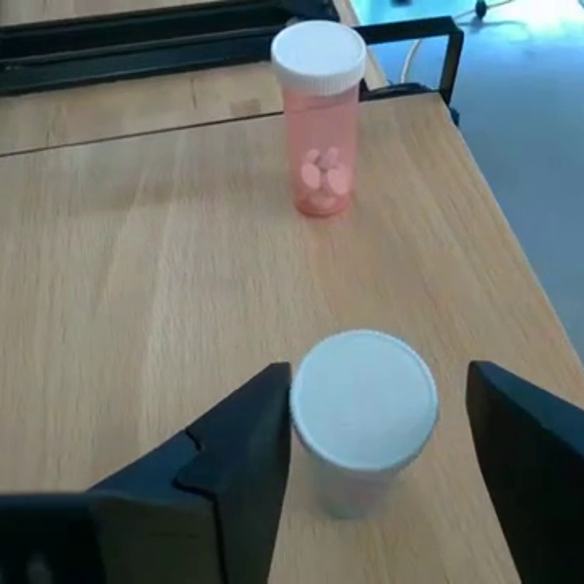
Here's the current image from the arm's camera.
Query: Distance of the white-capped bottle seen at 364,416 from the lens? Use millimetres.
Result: 89 mm
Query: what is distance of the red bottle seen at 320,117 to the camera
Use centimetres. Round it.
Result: 16 cm
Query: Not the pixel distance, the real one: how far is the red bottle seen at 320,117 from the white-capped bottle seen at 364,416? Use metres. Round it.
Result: 0.10 m
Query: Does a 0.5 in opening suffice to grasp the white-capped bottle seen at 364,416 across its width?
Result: no
